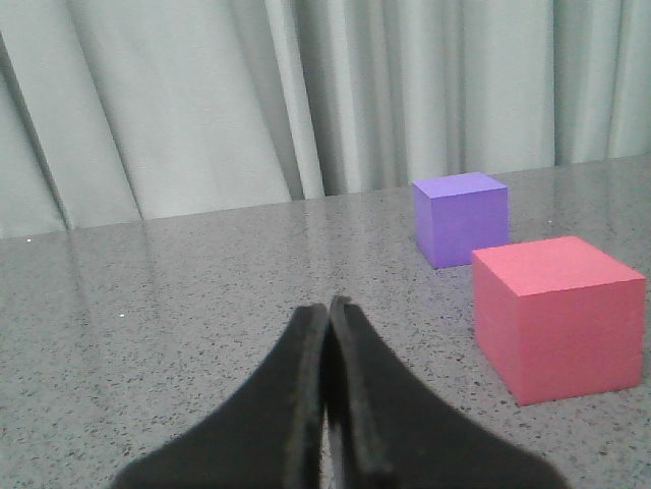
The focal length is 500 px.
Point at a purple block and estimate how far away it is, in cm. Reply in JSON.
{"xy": [460, 209], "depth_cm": 38.5}
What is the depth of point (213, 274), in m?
0.448
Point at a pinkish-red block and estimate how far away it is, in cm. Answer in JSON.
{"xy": [559, 306], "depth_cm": 22.7}
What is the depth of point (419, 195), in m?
0.419
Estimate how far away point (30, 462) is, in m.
0.247
